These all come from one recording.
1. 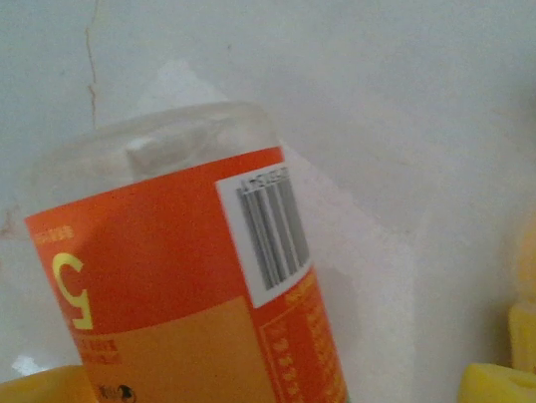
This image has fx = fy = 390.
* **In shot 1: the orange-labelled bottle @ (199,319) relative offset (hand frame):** left 1in, up 1in and back 1in
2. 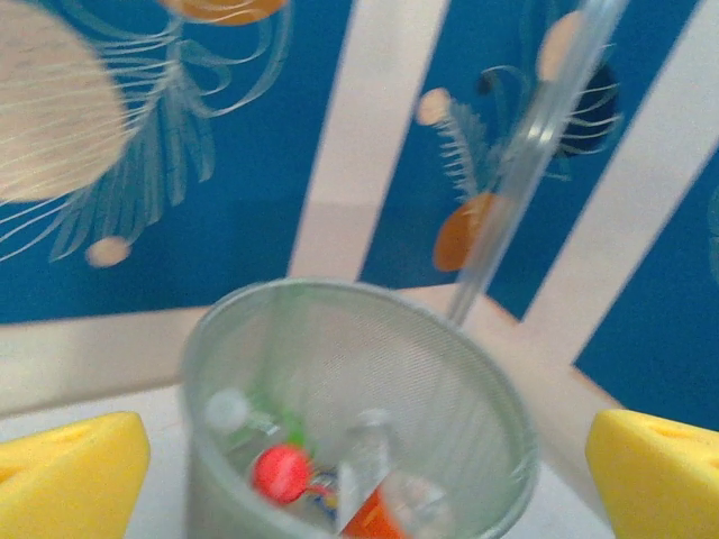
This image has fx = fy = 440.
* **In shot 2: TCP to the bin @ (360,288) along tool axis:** 12in
